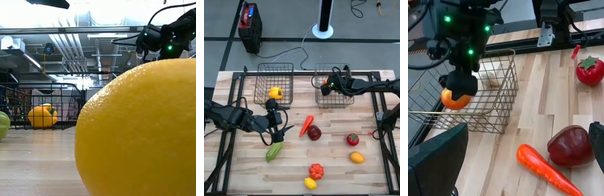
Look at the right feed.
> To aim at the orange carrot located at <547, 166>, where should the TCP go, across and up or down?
Right 5.3 centimetres, then down 17.4 centimetres
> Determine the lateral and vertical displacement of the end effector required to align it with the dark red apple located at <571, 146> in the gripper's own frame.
Right 8.8 centimetres, then down 12.4 centimetres
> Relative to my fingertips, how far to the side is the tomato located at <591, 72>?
Right 17.8 centimetres
